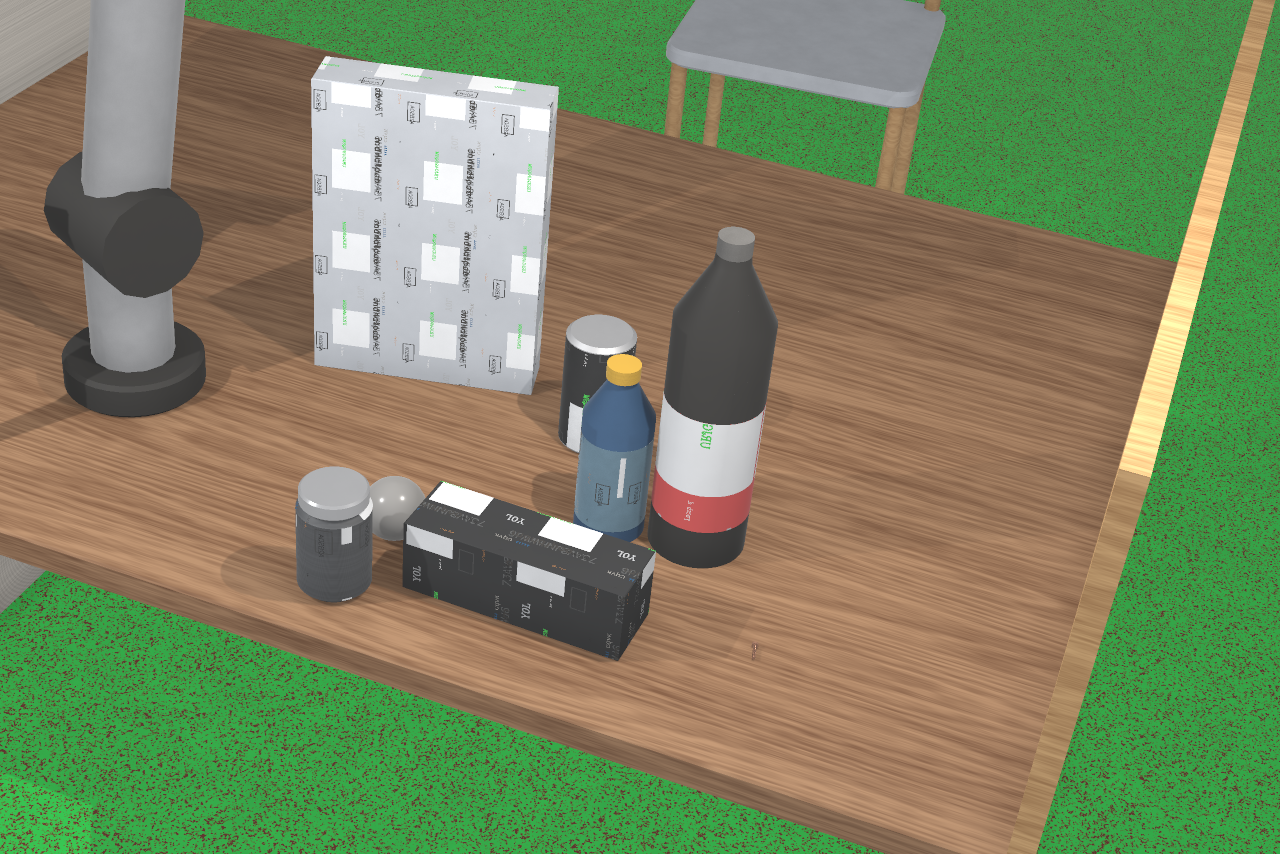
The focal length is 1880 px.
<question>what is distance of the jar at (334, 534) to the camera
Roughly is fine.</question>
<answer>about 1.5 metres</answer>
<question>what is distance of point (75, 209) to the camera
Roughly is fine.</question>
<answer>about 1.7 metres</answer>
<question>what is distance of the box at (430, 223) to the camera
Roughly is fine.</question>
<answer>about 1.8 metres</answer>
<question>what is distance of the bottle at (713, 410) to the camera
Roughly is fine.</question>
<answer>about 1.6 metres</answer>
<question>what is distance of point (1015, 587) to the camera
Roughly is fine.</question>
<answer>about 1.7 metres</answer>
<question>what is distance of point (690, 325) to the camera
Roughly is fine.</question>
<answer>about 1.5 metres</answer>
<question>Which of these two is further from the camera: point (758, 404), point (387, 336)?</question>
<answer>point (387, 336)</answer>
